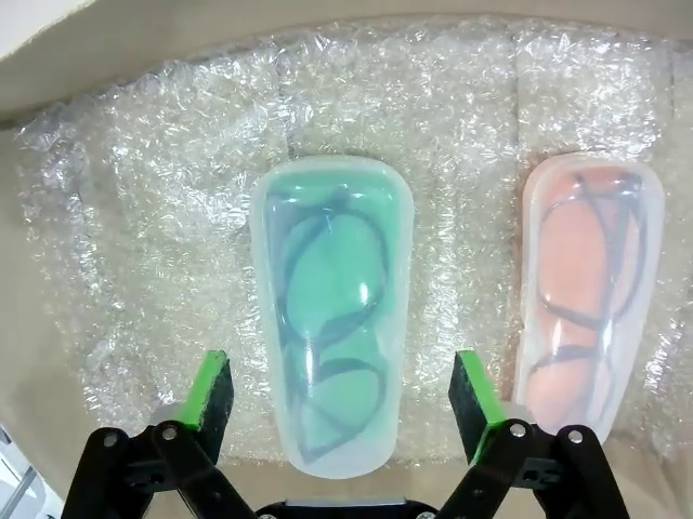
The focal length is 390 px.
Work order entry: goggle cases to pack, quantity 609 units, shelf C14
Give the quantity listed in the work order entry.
609 units
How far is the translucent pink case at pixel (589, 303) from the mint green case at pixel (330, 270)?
Around 11 cm, point to point.
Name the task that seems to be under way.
A gripper seems to be moving in to pick up one of the cases.
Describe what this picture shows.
Two translucent cases, one green and one pink, each with what looks like goggles inside, lie on bubble wrap in front of a black gripper with green finger pads.
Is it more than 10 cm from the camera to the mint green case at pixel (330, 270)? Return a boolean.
True
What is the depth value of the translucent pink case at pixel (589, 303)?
That's 15 cm.
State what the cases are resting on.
The cases are lying on a sheet of bubble wrap.
